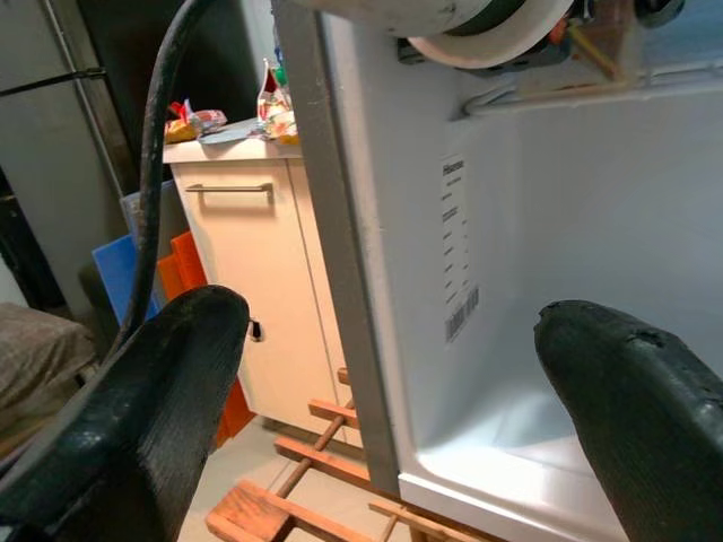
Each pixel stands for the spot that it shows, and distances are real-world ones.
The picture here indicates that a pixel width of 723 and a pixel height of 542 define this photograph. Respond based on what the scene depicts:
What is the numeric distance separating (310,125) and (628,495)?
0.165 metres

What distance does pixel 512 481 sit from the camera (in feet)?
0.793

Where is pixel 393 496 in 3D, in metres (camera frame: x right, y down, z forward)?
(0.022, 0.141, 0.277)

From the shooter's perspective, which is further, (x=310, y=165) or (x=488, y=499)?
(x=488, y=499)

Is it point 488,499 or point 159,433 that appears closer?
point 159,433

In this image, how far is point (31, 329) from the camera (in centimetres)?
102.4

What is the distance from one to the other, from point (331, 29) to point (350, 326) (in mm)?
134

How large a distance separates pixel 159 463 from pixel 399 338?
0.173 meters

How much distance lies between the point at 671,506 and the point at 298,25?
180mm

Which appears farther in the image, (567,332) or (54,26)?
(54,26)

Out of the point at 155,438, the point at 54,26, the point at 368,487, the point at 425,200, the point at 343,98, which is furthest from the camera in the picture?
the point at 54,26

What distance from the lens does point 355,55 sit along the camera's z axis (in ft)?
0.584

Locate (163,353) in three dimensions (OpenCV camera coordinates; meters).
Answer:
(-0.029, 0.013, 0.067)

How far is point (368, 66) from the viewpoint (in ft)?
0.605

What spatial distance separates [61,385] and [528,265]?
3.724ft

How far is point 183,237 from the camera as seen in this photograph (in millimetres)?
987

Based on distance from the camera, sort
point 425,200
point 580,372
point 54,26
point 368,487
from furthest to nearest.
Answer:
point 54,26, point 368,487, point 425,200, point 580,372

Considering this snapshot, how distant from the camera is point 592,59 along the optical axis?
21.8cm

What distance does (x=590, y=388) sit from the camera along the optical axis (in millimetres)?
80

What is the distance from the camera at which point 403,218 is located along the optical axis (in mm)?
219

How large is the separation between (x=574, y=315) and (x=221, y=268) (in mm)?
981

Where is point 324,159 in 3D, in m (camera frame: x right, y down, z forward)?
(-0.014, -0.046, 0.194)

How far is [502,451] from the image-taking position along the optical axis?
26.0 cm
